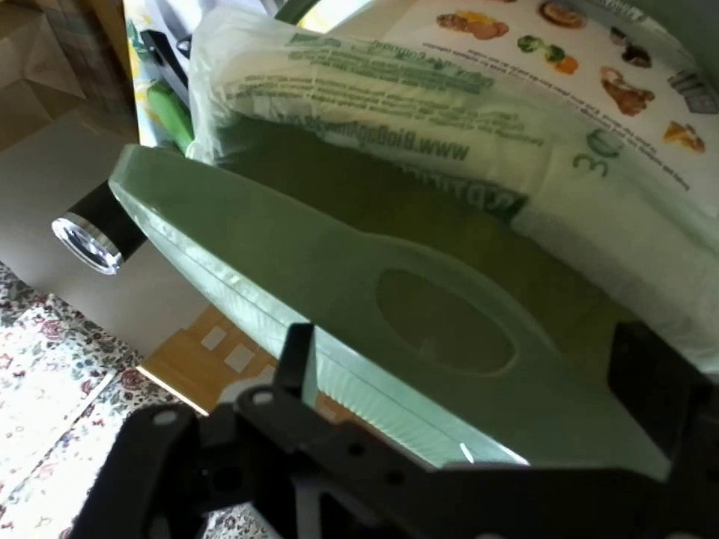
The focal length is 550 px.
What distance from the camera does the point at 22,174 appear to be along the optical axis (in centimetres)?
163.5

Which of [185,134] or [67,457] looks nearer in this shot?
[185,134]

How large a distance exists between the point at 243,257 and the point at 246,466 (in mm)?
69

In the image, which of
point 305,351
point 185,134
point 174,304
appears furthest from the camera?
point 174,304

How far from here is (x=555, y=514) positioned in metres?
0.084

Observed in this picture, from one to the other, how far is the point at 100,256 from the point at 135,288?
94.0cm

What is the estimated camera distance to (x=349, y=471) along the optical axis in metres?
0.086

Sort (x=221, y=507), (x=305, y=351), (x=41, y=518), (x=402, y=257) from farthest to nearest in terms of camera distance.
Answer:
(x=41, y=518) → (x=402, y=257) → (x=305, y=351) → (x=221, y=507)

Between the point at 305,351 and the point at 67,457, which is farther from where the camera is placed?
the point at 67,457

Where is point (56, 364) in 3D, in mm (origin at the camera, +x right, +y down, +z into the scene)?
(-790, 249, 1436)

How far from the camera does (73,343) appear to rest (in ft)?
4.814

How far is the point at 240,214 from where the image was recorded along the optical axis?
0.171 metres

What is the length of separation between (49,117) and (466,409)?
152.1cm

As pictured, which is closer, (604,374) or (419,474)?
(419,474)

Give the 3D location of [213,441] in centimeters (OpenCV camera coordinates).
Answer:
(-2.9, 3.5, 11.0)

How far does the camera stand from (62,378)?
1.432 meters

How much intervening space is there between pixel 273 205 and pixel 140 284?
1.521 m

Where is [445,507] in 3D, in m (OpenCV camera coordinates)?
(0.012, 0.033, 0.075)

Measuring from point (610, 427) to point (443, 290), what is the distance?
5.9 cm

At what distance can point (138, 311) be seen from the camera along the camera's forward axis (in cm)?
154.2

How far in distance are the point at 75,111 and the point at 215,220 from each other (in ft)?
4.902

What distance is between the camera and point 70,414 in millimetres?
1412

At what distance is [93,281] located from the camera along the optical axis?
1.543 metres
